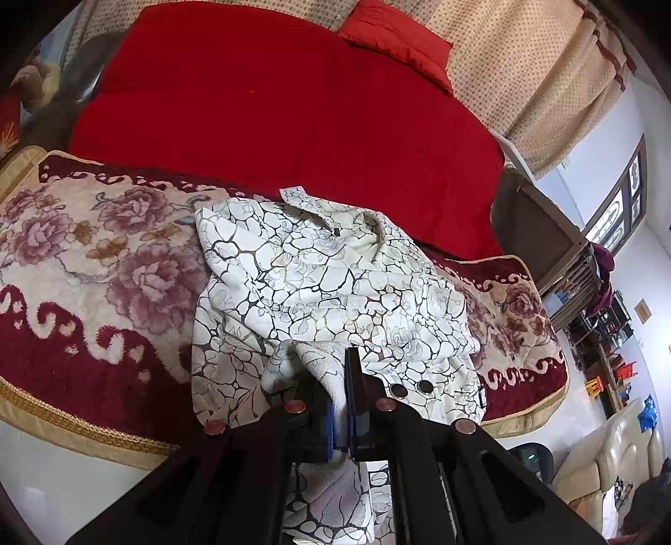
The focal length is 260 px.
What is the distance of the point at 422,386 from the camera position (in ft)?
1.028

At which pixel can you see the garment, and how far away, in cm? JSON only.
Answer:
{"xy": [331, 285], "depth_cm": 35.6}

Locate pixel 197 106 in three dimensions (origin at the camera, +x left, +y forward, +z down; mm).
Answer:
(303, 404, -402)

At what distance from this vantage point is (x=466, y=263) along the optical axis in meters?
0.771

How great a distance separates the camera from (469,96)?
0.742 meters

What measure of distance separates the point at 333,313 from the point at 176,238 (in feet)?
0.775

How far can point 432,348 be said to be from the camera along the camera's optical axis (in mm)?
316

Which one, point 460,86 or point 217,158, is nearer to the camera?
point 217,158

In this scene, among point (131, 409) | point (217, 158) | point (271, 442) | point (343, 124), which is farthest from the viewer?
point (343, 124)

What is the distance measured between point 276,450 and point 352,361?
0.054m

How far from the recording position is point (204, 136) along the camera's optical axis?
0.433m

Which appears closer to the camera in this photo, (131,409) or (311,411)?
(311,411)

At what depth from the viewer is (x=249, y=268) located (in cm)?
30.4

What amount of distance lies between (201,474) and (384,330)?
0.275m

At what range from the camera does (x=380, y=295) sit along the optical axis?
343mm

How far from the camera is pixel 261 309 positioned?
0.242 metres

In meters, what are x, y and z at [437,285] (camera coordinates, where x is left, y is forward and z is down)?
(-0.185, 0.437, -0.004)

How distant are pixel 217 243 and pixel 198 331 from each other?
0.104m
